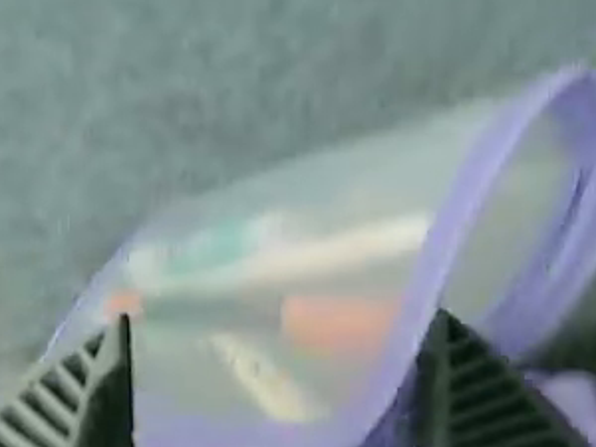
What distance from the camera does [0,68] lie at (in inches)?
18.19

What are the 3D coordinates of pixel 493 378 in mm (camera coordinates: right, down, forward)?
(25, 20, 118)

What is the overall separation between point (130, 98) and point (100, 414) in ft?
1.177

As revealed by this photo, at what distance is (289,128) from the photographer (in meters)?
0.443

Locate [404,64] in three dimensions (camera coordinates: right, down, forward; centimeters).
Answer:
(5.5, -8.3, 47.5)

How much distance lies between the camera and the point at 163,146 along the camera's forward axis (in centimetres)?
43.3

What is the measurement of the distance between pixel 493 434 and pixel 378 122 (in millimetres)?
350

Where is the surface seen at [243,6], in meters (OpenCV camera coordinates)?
(-0.030, -0.122, 0.500)

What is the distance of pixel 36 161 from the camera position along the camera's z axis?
424 mm

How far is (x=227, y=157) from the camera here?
0.430 metres

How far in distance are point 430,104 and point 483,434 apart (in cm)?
36.3

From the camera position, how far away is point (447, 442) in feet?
0.348

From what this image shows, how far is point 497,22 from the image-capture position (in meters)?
0.498

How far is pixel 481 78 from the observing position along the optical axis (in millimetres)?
471

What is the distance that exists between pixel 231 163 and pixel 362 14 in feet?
0.430

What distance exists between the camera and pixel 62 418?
0.104 metres
